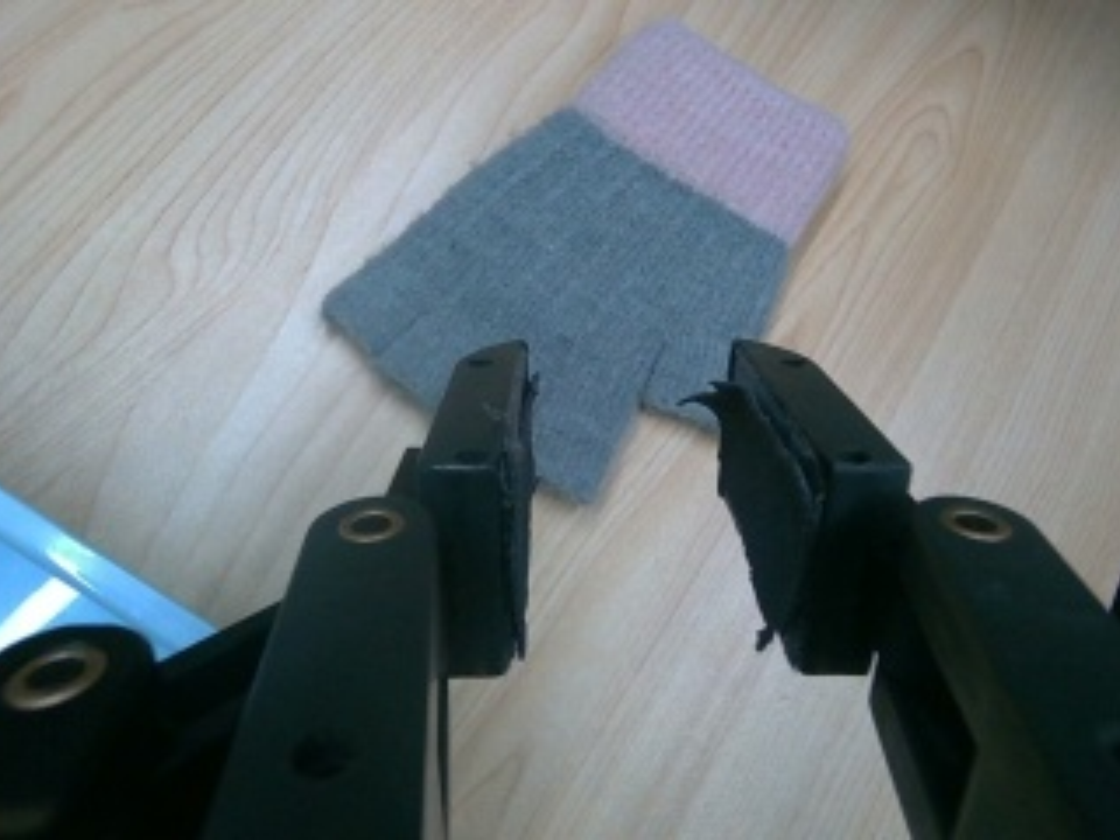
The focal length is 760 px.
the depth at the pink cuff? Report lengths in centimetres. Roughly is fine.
23 centimeters from the camera.
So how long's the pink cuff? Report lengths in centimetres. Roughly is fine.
Estimated 8 centimeters.
